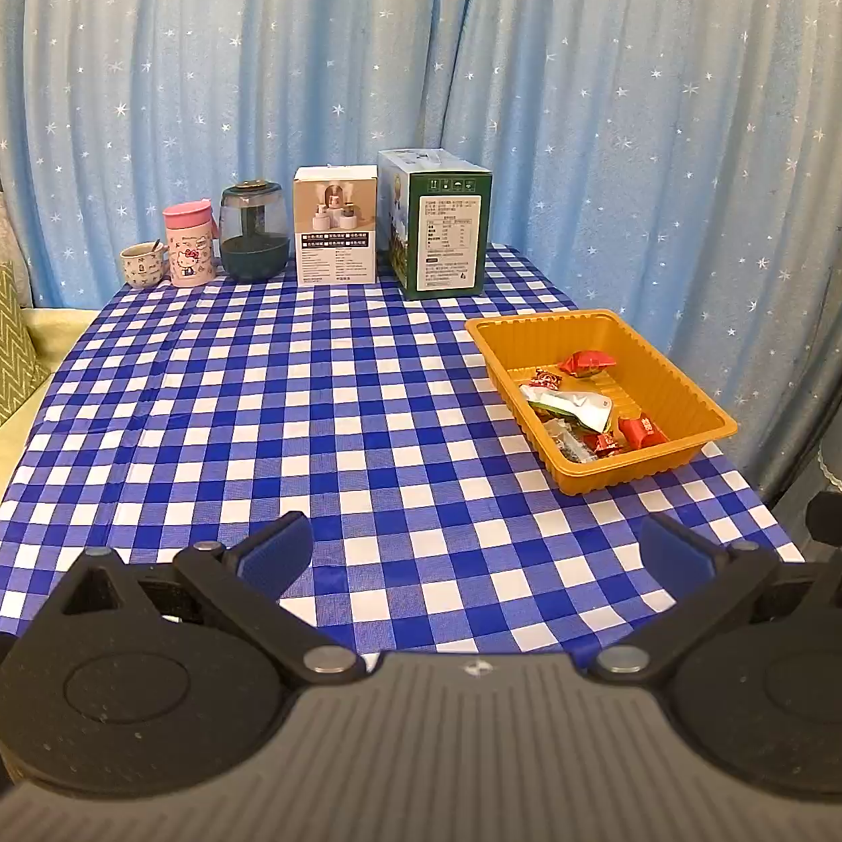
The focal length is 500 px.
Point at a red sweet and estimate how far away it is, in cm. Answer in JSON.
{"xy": [581, 364], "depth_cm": 60.8}
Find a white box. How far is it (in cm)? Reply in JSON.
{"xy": [335, 201], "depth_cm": 71.8}
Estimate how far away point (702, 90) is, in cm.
86.5
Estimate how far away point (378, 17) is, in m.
0.71
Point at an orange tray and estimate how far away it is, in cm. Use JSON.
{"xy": [518, 346], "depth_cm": 61.9}
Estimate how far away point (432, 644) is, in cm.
32.7
